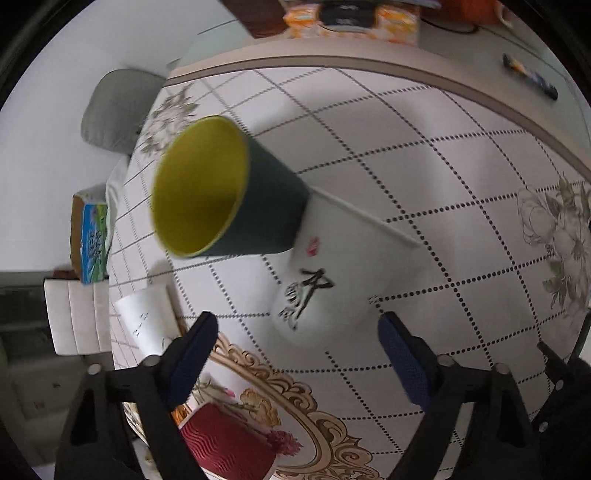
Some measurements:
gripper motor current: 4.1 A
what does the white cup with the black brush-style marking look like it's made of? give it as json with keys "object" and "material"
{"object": "white cup with black marking", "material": "paper"}
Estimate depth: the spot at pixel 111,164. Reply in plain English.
The camera is 701 mm from the spot at pixel 111,164.
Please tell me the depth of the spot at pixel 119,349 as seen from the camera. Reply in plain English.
Looks like 315 mm.
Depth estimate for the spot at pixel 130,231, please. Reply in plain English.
Looks like 280 mm.
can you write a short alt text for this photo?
a robot gripper hovers over a table with several cups lying on a patterned tablecloth.
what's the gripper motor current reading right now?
4.1 A
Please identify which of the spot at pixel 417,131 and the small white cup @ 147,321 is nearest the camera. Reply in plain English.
That would be the spot at pixel 417,131.
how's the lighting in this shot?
it's fairly soft and a bit dim, with the corners of the frame going black.
